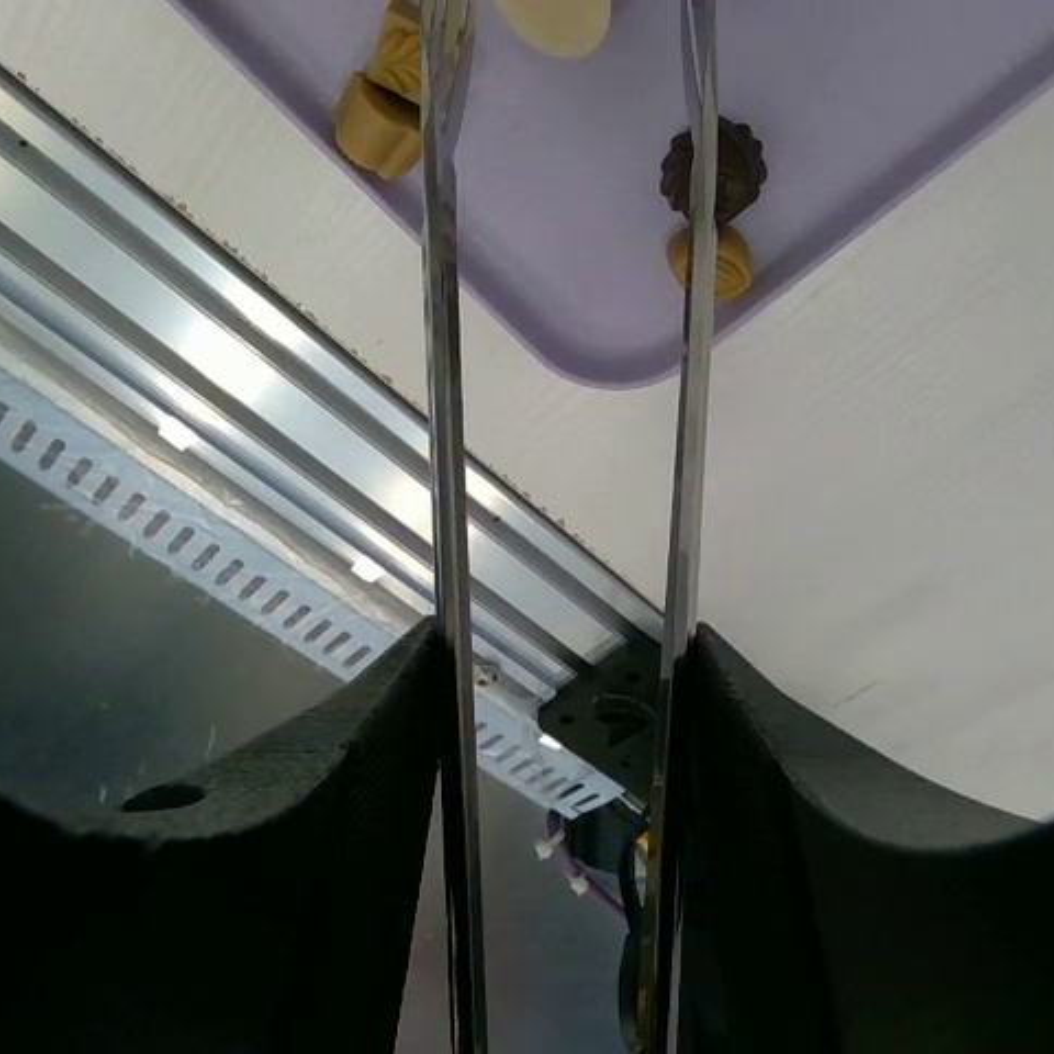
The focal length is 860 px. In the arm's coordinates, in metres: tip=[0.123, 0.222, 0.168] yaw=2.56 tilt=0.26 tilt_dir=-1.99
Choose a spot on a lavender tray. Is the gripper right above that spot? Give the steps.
Lavender tray: at (864, 93)
Where the gripper would land: (595, 305)
Offset right in the image ≈ 0.072 m
Offset up in the image ≈ 0.063 m
Image right, in the arm's axes = (cos(yaw), sin(yaw)) = (cos(2.56), sin(2.56)) = (-0.836, 0.549)
Image up, in the arm's axes = (-sin(yaw), cos(yaw)) = (-0.549, -0.836)
Move = offset right * image right + offset up * image up = 0.072 * (-0.836, 0.549) + 0.063 * (-0.549, -0.836) = (-0.095, -0.013) m
Target = tip + move = (0.123, 0.222) + (-0.095, -0.013) = (0.028, 0.209) m
Distance to move = sqrt((-0.095)^2 + (-0.013)^2) = 0.096 m
Lined up (within 0.02 m)? 0.096 >= 0.02, so no
